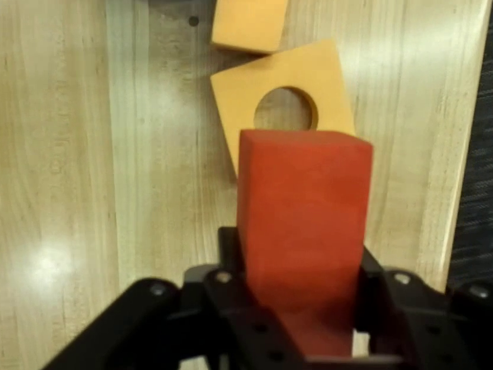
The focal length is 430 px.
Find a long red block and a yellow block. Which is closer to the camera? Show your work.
Long red block: at (303, 185), depth ~ 13.1 cm
Yellow block: at (248, 17), depth ~ 22.7 cm
Comparison: 13.1 < 22.7
Closer to the camera: long red block
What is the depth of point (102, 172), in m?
0.29
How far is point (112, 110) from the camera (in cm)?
27.9
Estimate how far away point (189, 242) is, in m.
0.30
